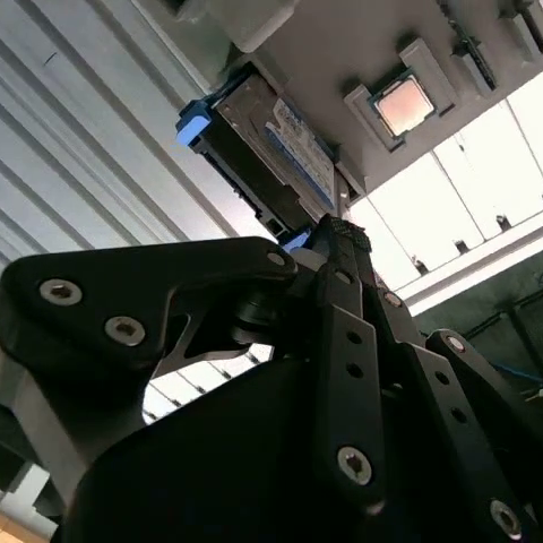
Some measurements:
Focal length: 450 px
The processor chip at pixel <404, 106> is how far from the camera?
~31.7 cm
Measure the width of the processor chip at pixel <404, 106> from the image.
~3.3 cm
